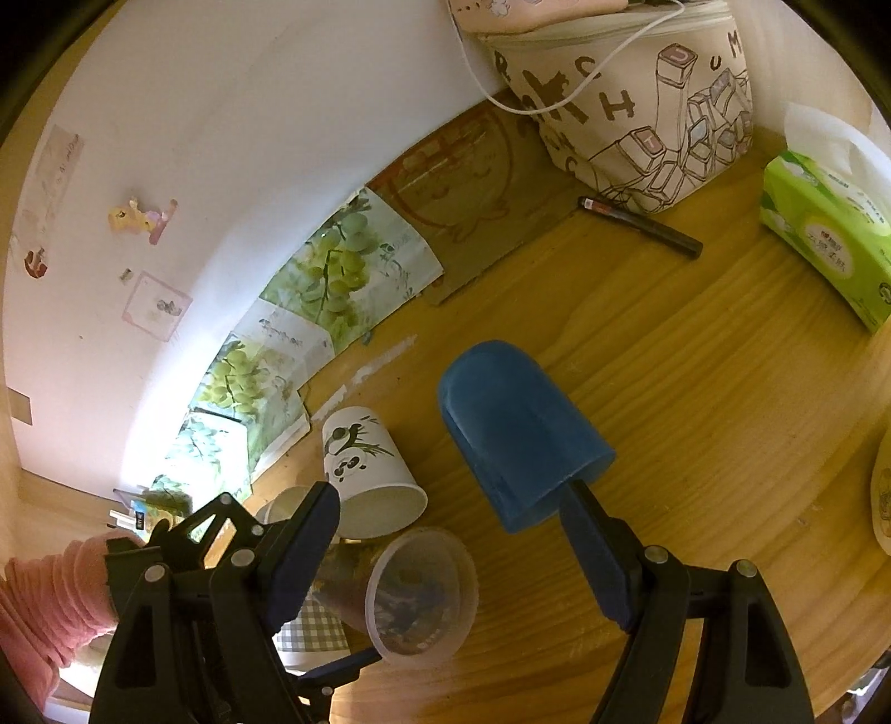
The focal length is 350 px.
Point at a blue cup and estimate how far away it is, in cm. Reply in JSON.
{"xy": [521, 436], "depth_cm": 16.4}
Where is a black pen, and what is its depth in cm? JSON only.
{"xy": [666, 235], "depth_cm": 19.5}
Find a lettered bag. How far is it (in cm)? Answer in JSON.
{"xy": [641, 134], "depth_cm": 14.9}
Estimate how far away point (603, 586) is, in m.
0.074
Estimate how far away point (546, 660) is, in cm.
16.3
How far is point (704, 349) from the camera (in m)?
0.172
